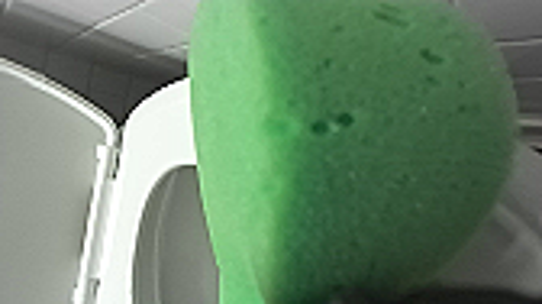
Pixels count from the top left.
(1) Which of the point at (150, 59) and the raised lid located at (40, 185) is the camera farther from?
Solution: point at (150, 59)
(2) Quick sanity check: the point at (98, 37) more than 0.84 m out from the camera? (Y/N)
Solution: N
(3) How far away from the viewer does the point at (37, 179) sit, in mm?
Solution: 340
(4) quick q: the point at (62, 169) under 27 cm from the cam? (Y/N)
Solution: N
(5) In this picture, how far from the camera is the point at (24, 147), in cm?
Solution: 33.1
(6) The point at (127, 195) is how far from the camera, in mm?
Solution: 348
